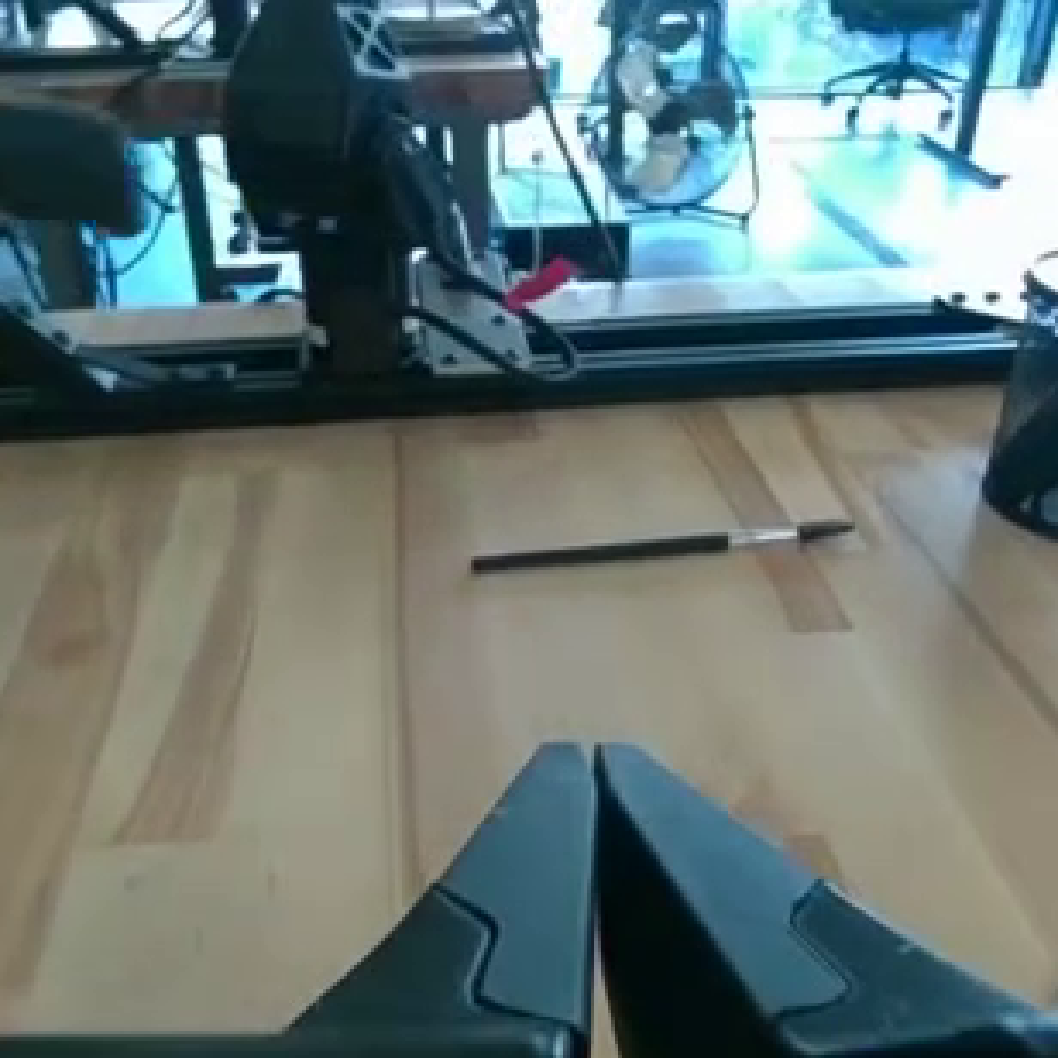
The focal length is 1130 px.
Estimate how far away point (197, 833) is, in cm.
33.6
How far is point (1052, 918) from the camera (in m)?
0.302
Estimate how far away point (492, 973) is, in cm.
6.3
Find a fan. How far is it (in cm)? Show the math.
Pixel: (664, 121)
Opposite edges: (589, 111), (750, 111)
Apparent size = 750 - 589 = 161 px
Real size ≈ 51.2 cm
Depth = focal length · real size / apparent size = 1130 · 51.2 / 161 = 359.4 cm
